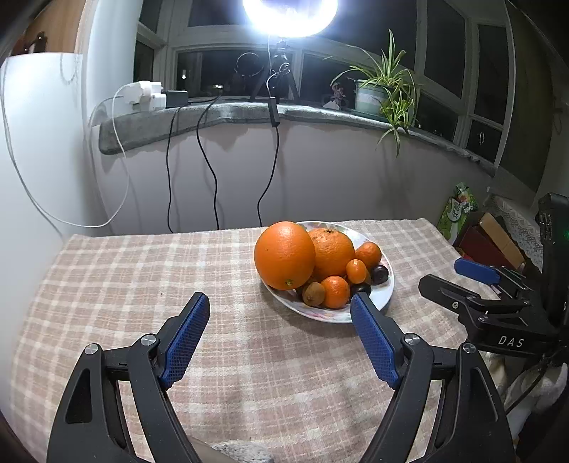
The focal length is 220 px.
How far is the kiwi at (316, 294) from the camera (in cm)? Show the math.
Physical size ≈ 2.5 cm
Edges: (302, 294), (325, 294)
Size in pixels = 325 − 302 = 23 px
Distance = focal length × physical size / size in pixels = 220 × 2.5 / 23 = 23.9 cm
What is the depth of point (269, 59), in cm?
42.2
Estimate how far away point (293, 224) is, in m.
0.233
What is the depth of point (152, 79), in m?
0.742
